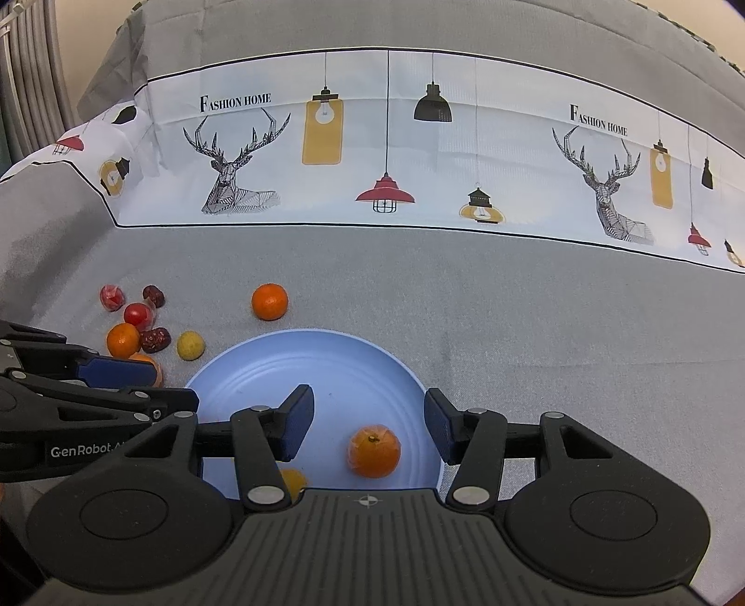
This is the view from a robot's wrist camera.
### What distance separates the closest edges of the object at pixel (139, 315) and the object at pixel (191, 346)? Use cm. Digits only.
5.5

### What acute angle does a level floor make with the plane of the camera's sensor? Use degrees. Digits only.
45

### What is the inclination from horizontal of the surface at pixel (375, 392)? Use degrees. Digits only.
17

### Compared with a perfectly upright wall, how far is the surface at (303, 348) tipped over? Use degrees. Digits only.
42

